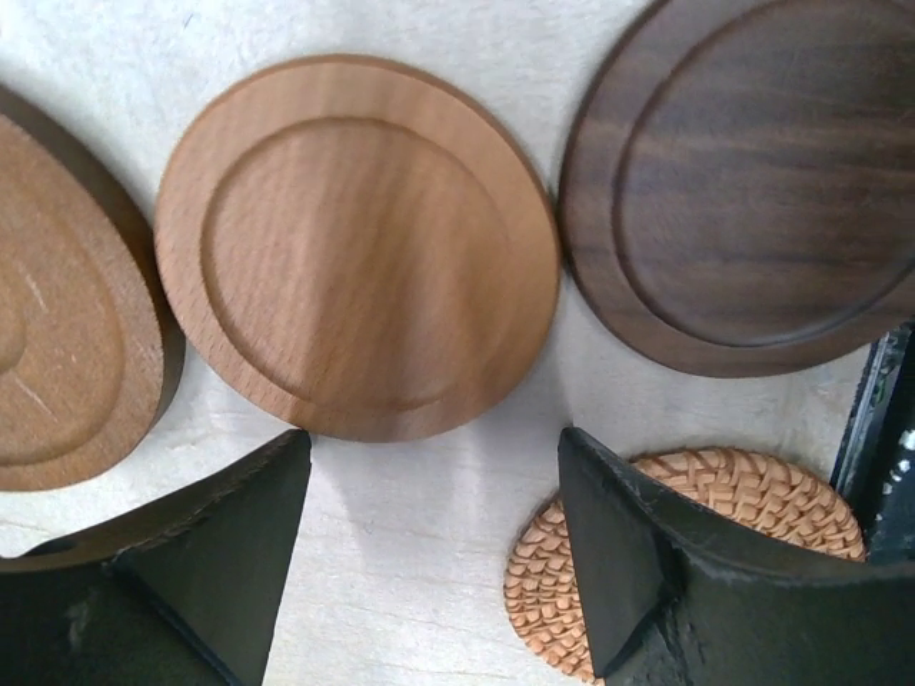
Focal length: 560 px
gripper aperture needed for the ringed brown coaster near <358, 243>? Roughly is fine. 3 inches
